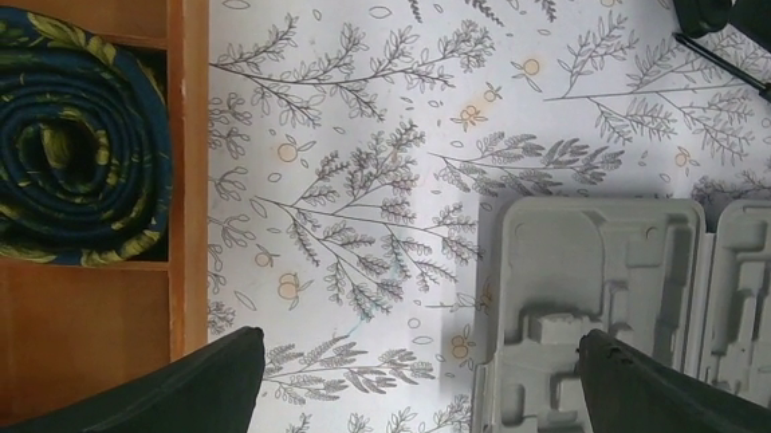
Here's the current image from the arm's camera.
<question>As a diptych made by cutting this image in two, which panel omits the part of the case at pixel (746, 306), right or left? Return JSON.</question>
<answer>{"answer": "left"}</answer>
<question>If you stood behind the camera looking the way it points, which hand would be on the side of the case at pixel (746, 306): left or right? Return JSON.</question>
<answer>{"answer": "right"}</answer>
